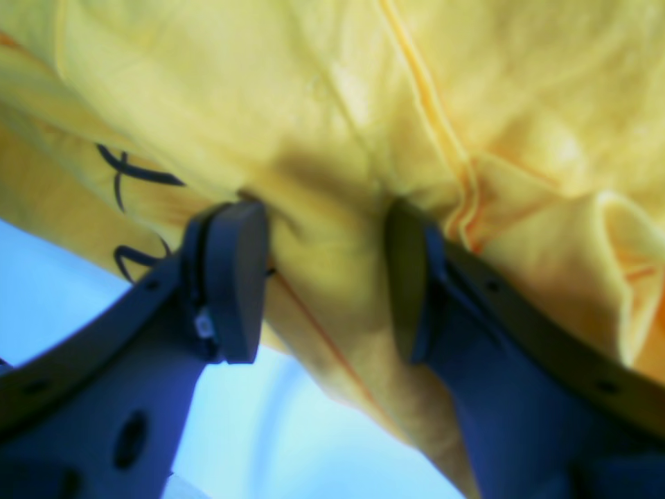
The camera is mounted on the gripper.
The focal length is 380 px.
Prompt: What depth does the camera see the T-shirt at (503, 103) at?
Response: The T-shirt at (503, 103) sits about 4.2 inches away.

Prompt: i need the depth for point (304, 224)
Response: 4.6 inches from the camera.

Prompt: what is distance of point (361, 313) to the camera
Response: Point (361, 313) sits about 4.6 inches away.

